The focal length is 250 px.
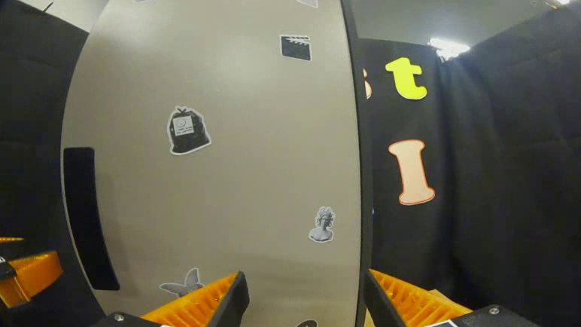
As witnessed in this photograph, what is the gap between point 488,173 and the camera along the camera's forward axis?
735 millimetres

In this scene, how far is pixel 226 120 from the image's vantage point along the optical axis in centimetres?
23.0

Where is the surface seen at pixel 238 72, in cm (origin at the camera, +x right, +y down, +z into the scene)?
(-5.7, -11.1, 23.9)

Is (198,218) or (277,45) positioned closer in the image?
(198,218)

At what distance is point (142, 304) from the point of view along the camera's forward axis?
0.160 m

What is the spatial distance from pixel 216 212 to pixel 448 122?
3.818 ft

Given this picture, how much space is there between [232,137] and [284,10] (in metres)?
0.226

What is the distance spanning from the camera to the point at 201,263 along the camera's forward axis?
205mm

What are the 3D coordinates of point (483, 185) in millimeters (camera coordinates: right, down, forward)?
(793, 99, 749)

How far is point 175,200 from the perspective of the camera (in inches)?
7.84

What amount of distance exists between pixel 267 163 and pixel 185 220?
10.7cm

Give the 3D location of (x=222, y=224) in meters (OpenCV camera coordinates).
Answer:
(-0.067, 0.067, 0.222)

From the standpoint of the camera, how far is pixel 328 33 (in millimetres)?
313

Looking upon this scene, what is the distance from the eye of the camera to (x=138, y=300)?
160mm

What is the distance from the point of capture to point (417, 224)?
2.787ft

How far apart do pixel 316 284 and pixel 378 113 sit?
915 millimetres

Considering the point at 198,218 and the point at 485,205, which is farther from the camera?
the point at 485,205

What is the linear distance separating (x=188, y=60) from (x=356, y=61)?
9.64 inches

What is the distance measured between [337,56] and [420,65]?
1097mm

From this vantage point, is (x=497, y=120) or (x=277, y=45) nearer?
(x=277, y=45)

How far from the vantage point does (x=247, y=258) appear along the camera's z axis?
0.763ft

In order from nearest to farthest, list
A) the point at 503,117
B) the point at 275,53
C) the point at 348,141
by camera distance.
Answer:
the point at 275,53 < the point at 348,141 < the point at 503,117

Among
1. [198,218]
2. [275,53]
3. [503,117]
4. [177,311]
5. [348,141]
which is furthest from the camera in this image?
[503,117]
